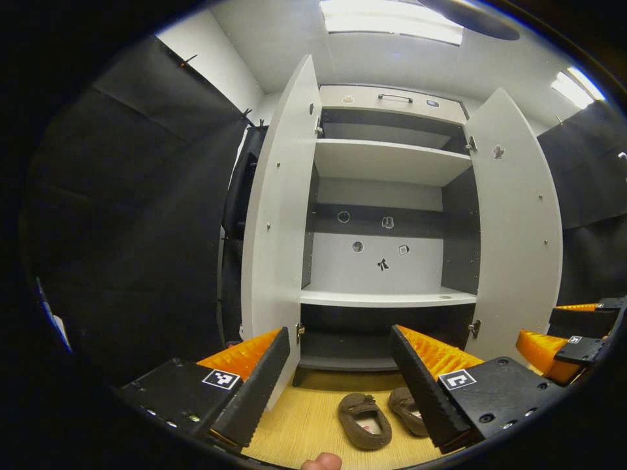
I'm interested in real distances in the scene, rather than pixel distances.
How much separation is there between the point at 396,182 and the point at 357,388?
2.629ft

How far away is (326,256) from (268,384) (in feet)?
2.147

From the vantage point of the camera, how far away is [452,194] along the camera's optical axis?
23.54 inches

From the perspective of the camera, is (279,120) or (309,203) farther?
(309,203)

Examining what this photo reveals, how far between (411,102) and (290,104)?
47.8 centimetres

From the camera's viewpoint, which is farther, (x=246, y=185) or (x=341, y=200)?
(x=246, y=185)

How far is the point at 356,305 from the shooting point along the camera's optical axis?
0.419 m

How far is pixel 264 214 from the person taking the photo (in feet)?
0.814

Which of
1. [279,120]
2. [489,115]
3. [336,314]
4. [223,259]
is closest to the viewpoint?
[279,120]

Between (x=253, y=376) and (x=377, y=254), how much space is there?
0.684 m

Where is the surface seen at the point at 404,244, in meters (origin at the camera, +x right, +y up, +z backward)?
(0.326, -0.039, -0.699)

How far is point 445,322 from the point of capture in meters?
0.524

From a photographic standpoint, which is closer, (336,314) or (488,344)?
(488,344)

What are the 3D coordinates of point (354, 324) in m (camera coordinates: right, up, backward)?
(0.133, -0.346, -0.641)

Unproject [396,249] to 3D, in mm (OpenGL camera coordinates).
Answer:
(296, -60, -702)

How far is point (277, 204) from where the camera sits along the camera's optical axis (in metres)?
0.289

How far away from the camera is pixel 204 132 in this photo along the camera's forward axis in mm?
804

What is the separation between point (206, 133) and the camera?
0.823 m

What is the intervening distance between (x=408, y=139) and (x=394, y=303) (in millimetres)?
645

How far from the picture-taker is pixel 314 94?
16.71 inches

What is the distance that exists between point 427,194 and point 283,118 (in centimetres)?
65.5

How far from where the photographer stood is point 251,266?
0.708 ft

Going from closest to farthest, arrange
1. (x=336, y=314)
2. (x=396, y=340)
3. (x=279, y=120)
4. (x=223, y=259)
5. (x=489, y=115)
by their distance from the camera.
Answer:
1. (x=396, y=340)
2. (x=279, y=120)
3. (x=489, y=115)
4. (x=336, y=314)
5. (x=223, y=259)
